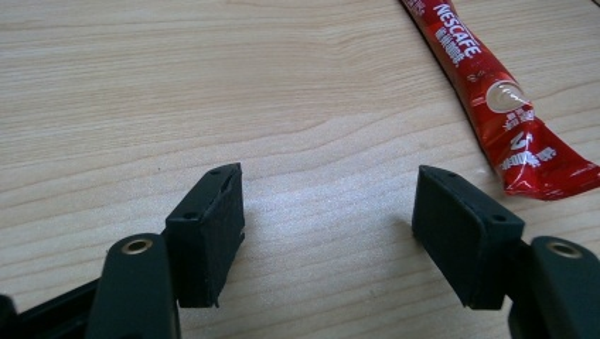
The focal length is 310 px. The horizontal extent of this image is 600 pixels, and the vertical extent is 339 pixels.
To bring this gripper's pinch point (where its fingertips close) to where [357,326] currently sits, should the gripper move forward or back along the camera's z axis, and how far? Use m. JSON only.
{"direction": "back", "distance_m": 0.020}

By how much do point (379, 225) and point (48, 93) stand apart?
15.5cm

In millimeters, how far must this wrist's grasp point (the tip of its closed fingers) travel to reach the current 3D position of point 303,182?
10

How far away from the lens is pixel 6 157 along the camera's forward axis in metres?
0.12

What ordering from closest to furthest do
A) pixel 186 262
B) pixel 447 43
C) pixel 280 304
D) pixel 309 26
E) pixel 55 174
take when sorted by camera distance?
pixel 186 262 < pixel 280 304 < pixel 55 174 < pixel 447 43 < pixel 309 26

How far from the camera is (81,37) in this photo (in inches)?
6.17

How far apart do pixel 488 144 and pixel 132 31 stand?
0.586 feet

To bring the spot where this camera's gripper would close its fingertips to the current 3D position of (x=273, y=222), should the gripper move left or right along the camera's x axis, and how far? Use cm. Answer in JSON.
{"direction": "left", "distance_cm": 1.9}

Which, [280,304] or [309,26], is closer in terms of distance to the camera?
[280,304]

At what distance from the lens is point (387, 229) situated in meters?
0.11

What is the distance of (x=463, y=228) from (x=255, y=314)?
0.215ft

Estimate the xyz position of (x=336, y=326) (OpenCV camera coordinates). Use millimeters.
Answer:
(11, 48, 94)

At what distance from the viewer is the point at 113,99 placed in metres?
0.14

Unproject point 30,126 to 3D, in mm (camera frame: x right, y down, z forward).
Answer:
(-114, -18, 129)

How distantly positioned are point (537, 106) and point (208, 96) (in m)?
0.15

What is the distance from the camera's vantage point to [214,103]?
13.7cm

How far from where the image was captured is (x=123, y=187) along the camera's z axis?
0.12 metres

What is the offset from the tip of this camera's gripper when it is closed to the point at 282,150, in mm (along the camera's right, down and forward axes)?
(-17, -15, 12)

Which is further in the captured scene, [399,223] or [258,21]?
[258,21]

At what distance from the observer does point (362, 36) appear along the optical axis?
0.530 feet

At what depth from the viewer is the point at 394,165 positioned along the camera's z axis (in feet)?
0.40

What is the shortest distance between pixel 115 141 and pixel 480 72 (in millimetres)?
156

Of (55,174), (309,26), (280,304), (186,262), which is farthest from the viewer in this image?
(309,26)

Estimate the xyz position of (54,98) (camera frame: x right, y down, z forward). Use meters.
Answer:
(-0.110, -0.032, 0.137)

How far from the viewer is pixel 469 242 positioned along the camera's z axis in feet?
0.23
